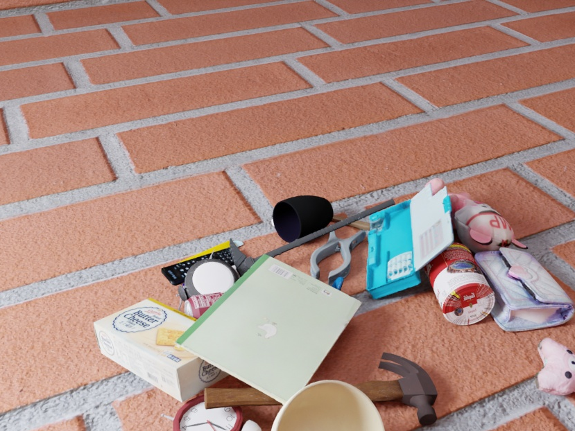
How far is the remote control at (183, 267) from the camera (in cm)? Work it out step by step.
Opposite edges: (165, 277), (232, 255)
Physical span across the line of sight ≈ 12.5 cm
Span in pixels = √((232 − 165)² + (277 − 255)²) = 71 px
Focal length ≈ 640 px
Depth = focal length × physical span ÷ span in pixels = 640 × 12.5 ÷ 71 = 112.7 cm
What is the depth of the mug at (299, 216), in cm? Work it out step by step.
Opposite edges: (274, 227), (330, 202)
Physical span across the line of sight ≈ 11.9 cm
Span in pixels = √((330 − 274)² + (227 − 202)²) = 61 px
Depth = focal length × physical span ÷ span in pixels = 640 × 11.9 ÷ 61 = 124.9 cm
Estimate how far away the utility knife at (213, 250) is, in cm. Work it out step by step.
Opposite edges: (179, 262), (243, 244)
Physical span across the line of sight ≈ 12.4 cm
Span in pixels = √((243 − 179)² + (262 − 244)²) = 66 px
Depth = focal length × physical span ÷ span in pixels = 640 × 12.4 ÷ 66 = 120.2 cm
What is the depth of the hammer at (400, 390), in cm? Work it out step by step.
Opposite edges: (203, 391), (435, 410)
Physical span across the line of sight ≈ 31.9 cm
Span in pixels = √((435 − 203)² + (410 − 391)²) = 233 px
Depth = focal length × physical span ÷ span in pixels = 640 × 31.9 ÷ 233 = 87.6 cm
